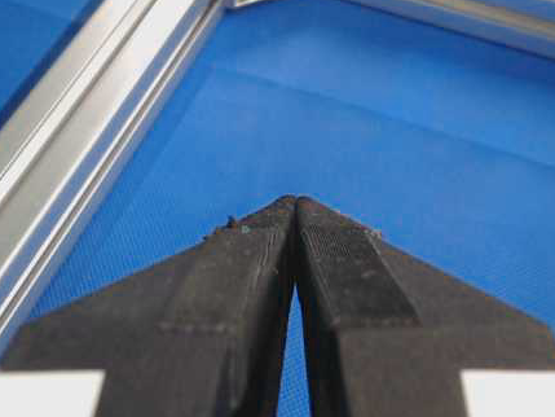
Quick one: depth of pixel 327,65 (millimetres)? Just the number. 316
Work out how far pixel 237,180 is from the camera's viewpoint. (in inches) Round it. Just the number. 11
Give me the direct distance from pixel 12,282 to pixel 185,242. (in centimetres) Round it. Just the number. 6
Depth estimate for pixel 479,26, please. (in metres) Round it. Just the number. 0.32
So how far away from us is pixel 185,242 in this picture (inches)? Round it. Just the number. 10
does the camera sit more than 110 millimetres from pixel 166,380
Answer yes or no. no
